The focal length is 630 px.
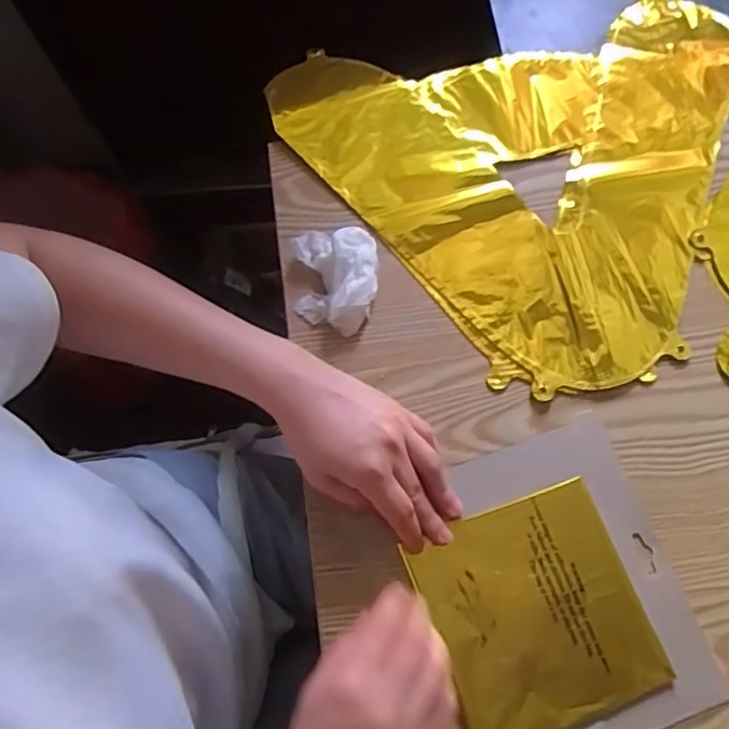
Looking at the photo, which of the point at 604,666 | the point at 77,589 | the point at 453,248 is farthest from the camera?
the point at 453,248

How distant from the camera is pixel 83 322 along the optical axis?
0.41 metres

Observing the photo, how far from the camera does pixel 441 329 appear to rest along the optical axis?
1.539 ft

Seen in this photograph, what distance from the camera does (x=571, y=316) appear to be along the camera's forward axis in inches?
18.42

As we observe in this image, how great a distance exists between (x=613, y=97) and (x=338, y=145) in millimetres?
237

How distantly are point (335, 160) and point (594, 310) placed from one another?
235mm

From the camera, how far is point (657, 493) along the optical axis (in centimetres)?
42.8

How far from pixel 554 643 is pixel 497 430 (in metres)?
0.14

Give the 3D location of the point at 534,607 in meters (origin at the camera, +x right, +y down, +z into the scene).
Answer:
(0.110, 0.157, 0.402)

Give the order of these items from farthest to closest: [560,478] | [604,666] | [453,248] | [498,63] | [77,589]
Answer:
[498,63] > [453,248] > [560,478] > [604,666] > [77,589]

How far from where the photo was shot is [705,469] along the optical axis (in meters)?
0.43

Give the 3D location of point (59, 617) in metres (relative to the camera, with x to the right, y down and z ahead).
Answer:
(-0.124, 0.103, 0.259)

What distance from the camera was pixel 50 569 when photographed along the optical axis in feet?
0.86

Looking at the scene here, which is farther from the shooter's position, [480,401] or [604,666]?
[480,401]

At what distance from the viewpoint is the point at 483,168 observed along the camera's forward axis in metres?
0.51

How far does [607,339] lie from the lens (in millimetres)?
460

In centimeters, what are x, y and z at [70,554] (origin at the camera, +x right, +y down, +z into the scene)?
(-12.5, 8.1, 27.0)

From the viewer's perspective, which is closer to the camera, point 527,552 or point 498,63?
point 527,552

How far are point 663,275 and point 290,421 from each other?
0.30m

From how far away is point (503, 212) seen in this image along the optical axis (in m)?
0.49

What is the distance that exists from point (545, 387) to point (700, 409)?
113 mm

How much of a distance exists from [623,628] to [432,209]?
32.7 cm

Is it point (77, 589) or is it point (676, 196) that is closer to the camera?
point (77, 589)
